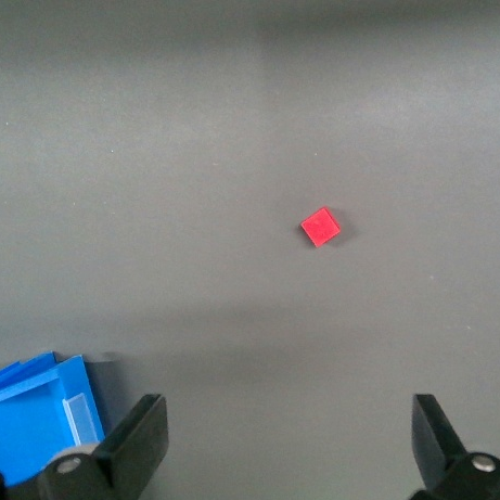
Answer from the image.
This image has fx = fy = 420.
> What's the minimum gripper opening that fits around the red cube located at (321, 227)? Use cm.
4.1 centimetres
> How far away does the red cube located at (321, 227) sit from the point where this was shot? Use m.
0.550 metres
